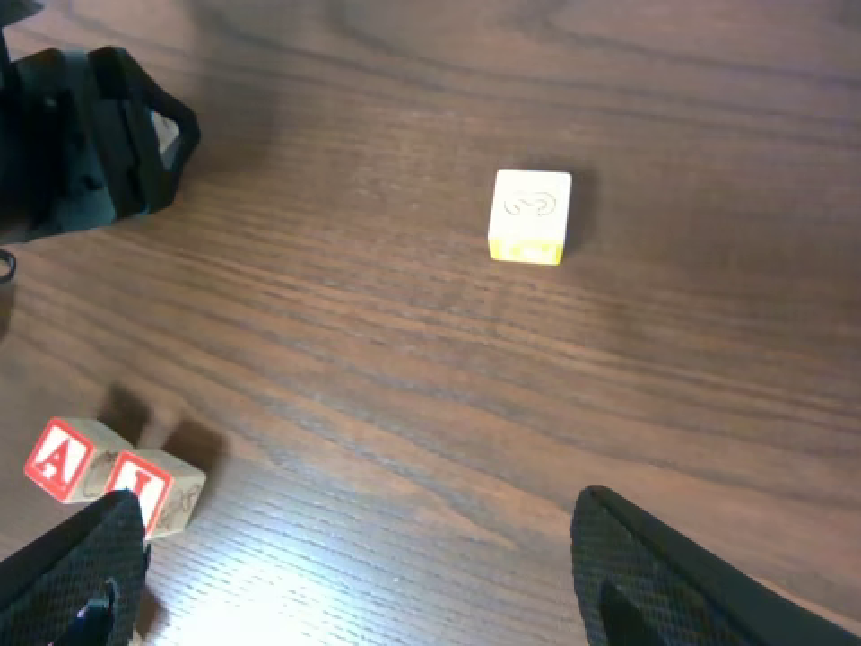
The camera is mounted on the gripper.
**Question:** How far left or right of the fingertips is the cube located at 153,474?
**Answer:** left: 8.6 centimetres

**Question:** Robot self-check: advance 20 centimetres in gripper direction; still short of the cube located at 153,474?
**Answer:** no

